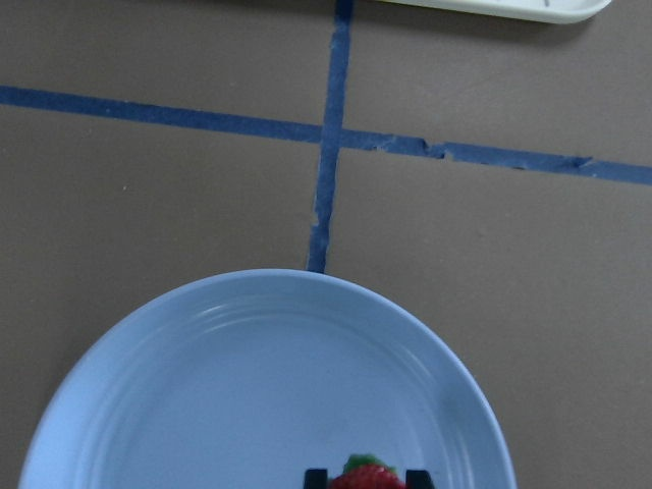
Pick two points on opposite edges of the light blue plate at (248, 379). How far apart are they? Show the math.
Physical size: about 17.5 cm
Edge pixels: (66, 379), (472, 379)
Apparent size = 472 - 66 = 406 px
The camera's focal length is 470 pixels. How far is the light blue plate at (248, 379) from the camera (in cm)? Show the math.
Distance from the camera = focal length * physical size / apparent size = 470 * 17.5 / 406 = 20.3 cm
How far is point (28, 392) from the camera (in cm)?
21.7
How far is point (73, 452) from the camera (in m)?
0.203
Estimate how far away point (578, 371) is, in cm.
22.7
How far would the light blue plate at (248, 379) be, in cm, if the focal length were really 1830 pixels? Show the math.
Distance from the camera = focal length * physical size / apparent size = 1830 * 17.5 / 406 = 78.9 cm
